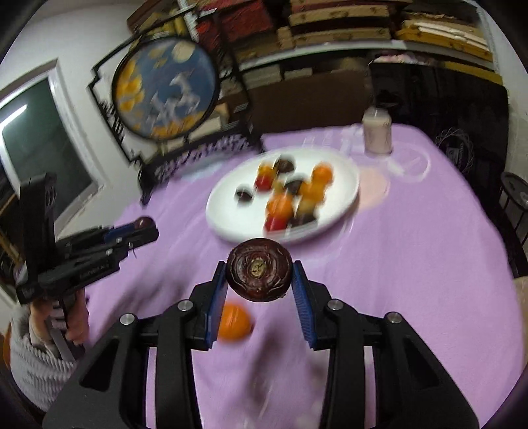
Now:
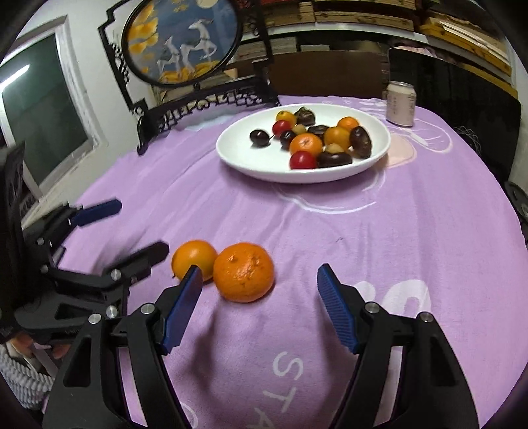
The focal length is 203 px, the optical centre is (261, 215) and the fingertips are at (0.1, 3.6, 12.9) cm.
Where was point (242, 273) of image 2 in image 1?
[228, 324]
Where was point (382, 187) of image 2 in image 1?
[349, 235]
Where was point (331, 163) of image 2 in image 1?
[303, 221]
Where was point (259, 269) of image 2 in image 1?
[238, 323]
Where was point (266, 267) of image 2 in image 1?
[244, 321]
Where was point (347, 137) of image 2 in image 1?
[318, 191]
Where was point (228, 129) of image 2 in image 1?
[216, 188]
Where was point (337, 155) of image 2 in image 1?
[309, 213]
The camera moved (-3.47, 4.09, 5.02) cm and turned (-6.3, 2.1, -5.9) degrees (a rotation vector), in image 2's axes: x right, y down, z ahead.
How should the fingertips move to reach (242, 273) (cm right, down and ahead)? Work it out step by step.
Same point in image 1: (228, 324)
Lens distortion: too large to triangulate
Estimated depth ≈ 13.1 cm
Right of the camera = (x - centre x) * depth / focal length = (242 - 261) * 13.1 / 203 = -1.2 cm
Down from the camera = (y - centre y) * depth / focal length = (273 - 215) * 13.1 / 203 = 3.7 cm
Offset = (right, down, depth) - fingertips = (-1.2, 3.7, 13.1) - (0.1, 3.6, 12.9) = (-1.3, 0.1, 0.2) cm
Would the fingertips close on that exact spot? yes
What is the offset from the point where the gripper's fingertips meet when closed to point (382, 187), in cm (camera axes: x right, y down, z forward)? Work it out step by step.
Same point in image 1: (349, 235)
Lens distortion: too large to triangulate
Estimated depth ≈ 20.1 cm
Right of the camera ≈ 13.9 cm
Down from the camera ≈ -3.2 cm
Offset = (right, down, depth) - fingertips = (13.9, -3.2, 20.1) - (0.1, 3.6, 12.9) = (13.8, -6.8, 7.2) cm
Would the fingertips close on that exact spot? no
